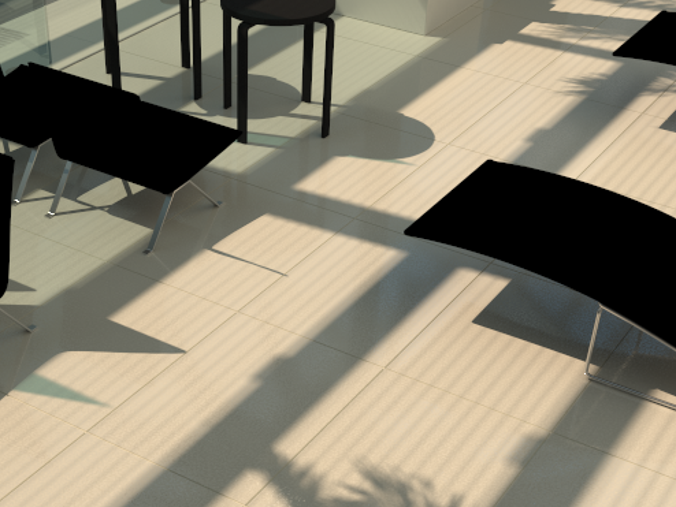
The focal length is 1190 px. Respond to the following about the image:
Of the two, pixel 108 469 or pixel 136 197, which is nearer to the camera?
pixel 108 469

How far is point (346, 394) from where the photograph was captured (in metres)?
5.30

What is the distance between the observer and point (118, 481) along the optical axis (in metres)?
4.71

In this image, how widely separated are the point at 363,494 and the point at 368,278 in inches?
65.1

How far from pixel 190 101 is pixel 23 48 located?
1102mm

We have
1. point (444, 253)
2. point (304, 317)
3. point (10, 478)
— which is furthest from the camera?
point (444, 253)

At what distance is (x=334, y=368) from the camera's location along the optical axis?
5467 mm

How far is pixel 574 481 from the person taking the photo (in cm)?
487

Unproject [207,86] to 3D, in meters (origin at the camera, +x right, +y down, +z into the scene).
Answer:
(-0.87, -1.09, 8.14)

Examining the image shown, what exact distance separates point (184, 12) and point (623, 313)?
414 cm

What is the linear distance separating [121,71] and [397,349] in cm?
361

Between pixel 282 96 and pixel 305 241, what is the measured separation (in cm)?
187

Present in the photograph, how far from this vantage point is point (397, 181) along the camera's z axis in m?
7.09

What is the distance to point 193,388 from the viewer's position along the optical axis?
528 centimetres

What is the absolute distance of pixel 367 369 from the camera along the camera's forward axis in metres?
5.47

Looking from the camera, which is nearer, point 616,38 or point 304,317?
point 304,317

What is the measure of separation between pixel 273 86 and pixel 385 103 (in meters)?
0.76

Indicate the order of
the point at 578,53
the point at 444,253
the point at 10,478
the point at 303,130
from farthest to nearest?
1. the point at 578,53
2. the point at 303,130
3. the point at 444,253
4. the point at 10,478

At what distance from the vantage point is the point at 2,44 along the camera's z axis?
24.8 feet

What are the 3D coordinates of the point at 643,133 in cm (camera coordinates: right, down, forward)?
(190, -73, 779)

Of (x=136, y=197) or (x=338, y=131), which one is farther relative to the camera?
(x=338, y=131)

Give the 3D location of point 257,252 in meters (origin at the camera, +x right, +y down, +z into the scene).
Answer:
(-0.42, 0.00, 6.33)

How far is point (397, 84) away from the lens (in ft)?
27.3
